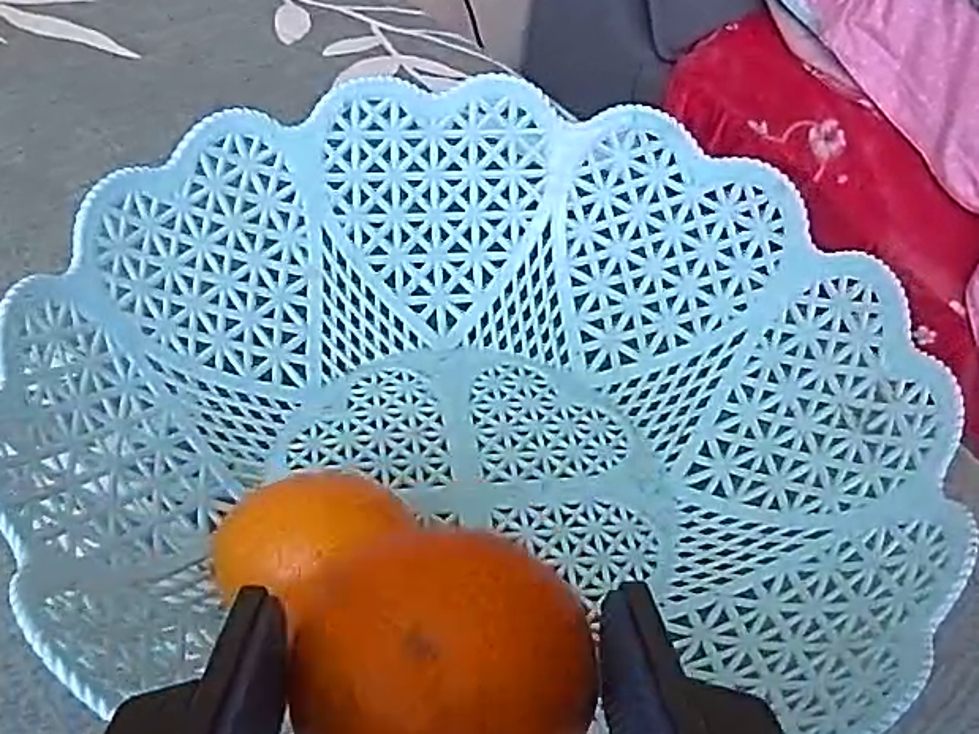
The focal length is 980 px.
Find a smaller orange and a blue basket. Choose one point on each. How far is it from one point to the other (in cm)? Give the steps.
Smaller orange: pixel (296, 530), depth ≈ 19.0 cm
Blue basket: pixel (786, 329), depth ≈ 24.8 cm
Offset in the image plane ≈ 12.8 cm
Depth offset = 24.8 - 19.0 = 5.8 cm
Total distance = √(offset in the image plane² + depth offset²) = √(12.8² + 5.8²) = 14.1 cm
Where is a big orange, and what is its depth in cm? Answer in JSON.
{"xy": [446, 681], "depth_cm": 10.0}
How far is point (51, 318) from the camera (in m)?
0.203
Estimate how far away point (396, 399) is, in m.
0.257
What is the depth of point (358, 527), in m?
0.193
